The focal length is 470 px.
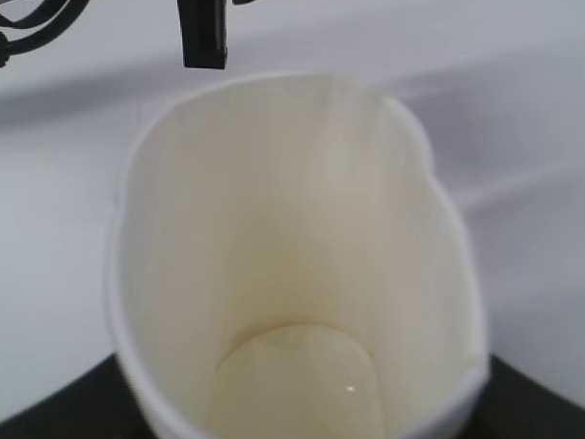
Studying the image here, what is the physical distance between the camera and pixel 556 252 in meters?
0.258

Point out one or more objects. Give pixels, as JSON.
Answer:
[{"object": "cup", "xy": [298, 278]}]

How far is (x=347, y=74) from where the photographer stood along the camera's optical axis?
0.400 metres

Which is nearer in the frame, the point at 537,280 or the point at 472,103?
the point at 537,280

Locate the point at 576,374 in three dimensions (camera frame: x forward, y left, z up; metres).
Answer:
(0.214, -0.127, -0.069)

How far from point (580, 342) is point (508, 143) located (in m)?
0.145

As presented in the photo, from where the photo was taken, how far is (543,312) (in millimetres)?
236

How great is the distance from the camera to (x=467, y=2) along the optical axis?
1.501ft

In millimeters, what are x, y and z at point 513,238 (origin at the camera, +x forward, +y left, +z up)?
(267, -125, -11)

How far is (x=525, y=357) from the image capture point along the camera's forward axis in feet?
0.730

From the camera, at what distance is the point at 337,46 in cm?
43.3

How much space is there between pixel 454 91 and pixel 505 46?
79 millimetres

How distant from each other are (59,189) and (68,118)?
9.3cm

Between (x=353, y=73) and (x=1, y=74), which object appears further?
(x=1, y=74)

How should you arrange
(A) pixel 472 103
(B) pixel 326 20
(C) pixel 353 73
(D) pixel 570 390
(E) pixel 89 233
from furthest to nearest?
(B) pixel 326 20 → (C) pixel 353 73 → (A) pixel 472 103 → (E) pixel 89 233 → (D) pixel 570 390

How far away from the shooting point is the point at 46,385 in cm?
24.4

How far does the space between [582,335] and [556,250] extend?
5.0 centimetres

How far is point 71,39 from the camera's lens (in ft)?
1.673
